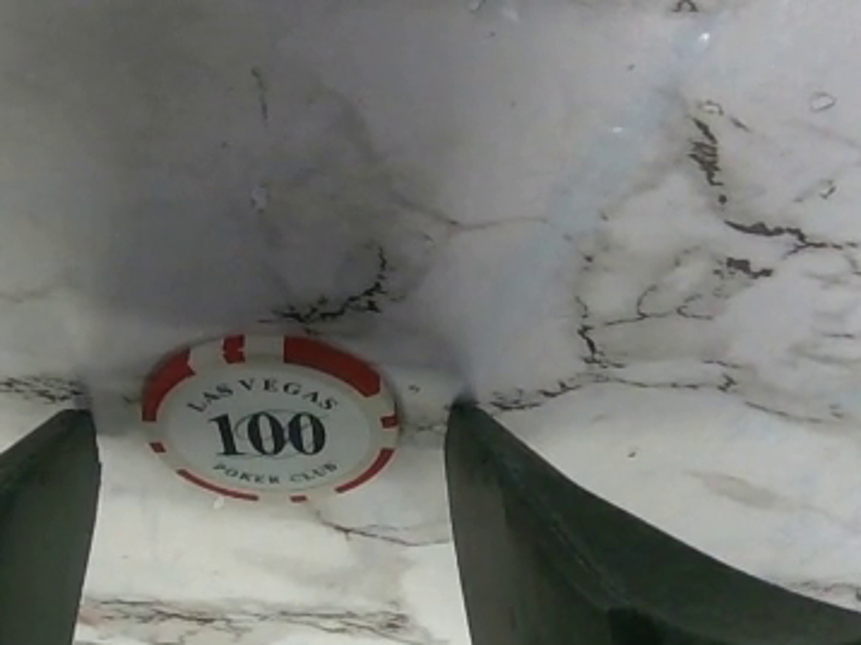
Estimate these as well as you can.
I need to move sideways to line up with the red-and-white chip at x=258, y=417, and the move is 2 mm to the left.
